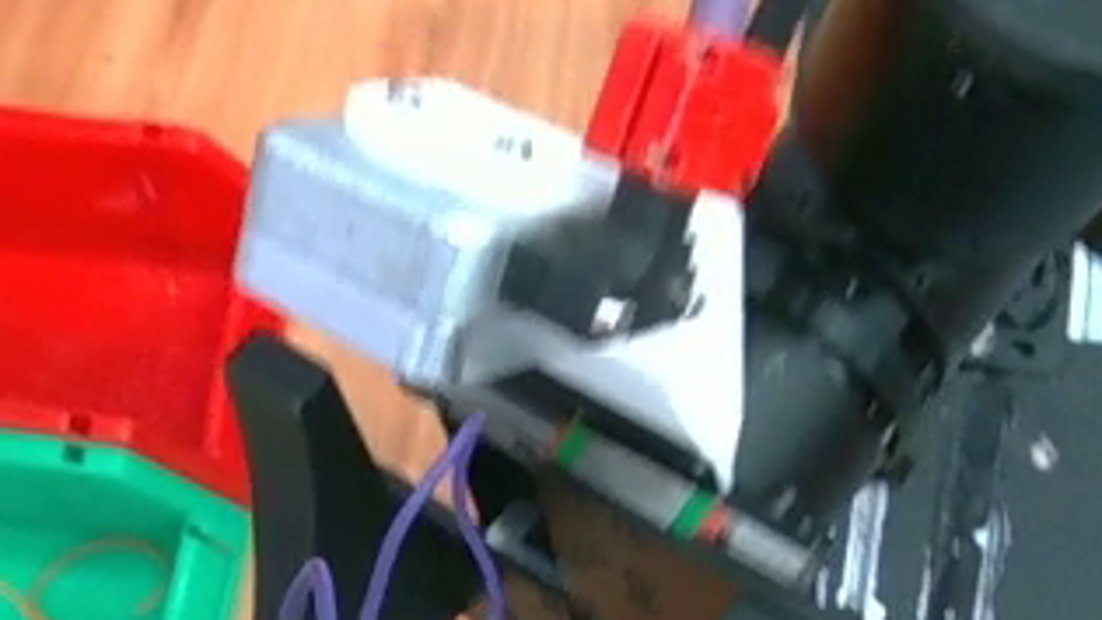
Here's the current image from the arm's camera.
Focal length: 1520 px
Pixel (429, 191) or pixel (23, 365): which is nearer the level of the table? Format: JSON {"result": "pixel (23, 365)"}
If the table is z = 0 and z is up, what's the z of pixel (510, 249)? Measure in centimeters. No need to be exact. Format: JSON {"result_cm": 37}
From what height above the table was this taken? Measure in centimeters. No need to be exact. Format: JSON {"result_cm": 55}
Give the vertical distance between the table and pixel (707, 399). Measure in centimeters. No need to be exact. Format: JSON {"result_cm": 33}
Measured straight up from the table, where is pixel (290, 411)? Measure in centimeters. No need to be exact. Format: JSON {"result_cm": 30}
